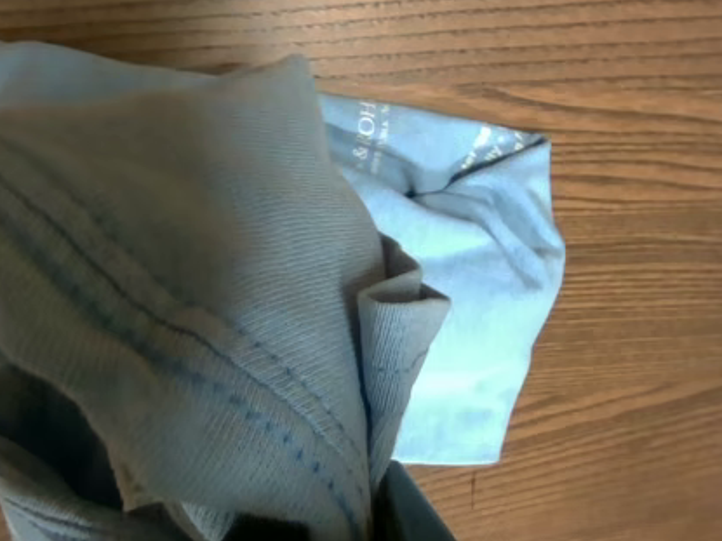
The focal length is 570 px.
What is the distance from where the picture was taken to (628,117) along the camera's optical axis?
0.264 metres

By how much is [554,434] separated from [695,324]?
10.1 centimetres

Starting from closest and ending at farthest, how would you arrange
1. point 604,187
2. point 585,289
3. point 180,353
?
point 180,353, point 604,187, point 585,289

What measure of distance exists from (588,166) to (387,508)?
0.236 meters

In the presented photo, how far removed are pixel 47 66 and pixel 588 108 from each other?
0.727 feet

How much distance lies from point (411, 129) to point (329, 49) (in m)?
0.045

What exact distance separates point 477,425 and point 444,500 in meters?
0.070

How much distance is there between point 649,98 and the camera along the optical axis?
263mm

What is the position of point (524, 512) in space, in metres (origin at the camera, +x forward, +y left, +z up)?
(0.352, -0.102, -0.151)

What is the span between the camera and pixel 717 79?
10.55 inches

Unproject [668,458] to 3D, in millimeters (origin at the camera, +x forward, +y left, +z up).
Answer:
(365, -198, -121)

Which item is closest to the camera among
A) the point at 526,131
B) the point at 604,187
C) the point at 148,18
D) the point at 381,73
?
the point at 148,18

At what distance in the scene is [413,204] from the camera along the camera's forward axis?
0.226 metres

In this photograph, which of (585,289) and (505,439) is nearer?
(585,289)

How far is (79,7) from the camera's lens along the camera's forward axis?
0.195 metres

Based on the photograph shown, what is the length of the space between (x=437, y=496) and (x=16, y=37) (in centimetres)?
30.1

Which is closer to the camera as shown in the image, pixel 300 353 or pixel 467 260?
pixel 300 353

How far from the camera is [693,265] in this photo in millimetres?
308

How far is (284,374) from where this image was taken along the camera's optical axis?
7.5 centimetres

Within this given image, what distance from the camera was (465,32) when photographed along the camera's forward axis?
0.759ft

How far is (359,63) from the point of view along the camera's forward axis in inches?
8.89

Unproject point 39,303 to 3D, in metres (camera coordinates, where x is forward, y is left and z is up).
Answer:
(0.073, 0.042, -0.004)

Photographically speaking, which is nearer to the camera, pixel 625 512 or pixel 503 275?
pixel 503 275
